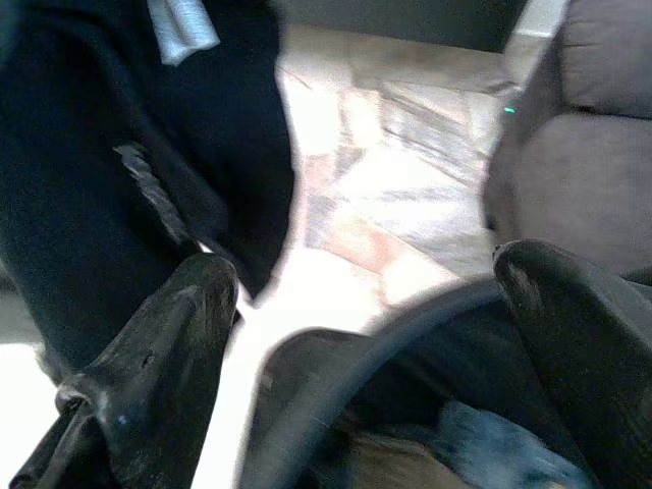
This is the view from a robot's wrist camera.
Operator: If I'm looking through this camera, how far away is point (108, 357)?
Robot: 2.5 inches.
Operator: Does point (159, 370) appear deeper in the image than point (401, 215)?
Robot: No.
Operator: How far does the camera sit from point (368, 222)?
Robot: 39.0 inches.
Operator: Please determine how far apart point (497, 202) and point (144, 451) are.
Robot: 37.0 inches.
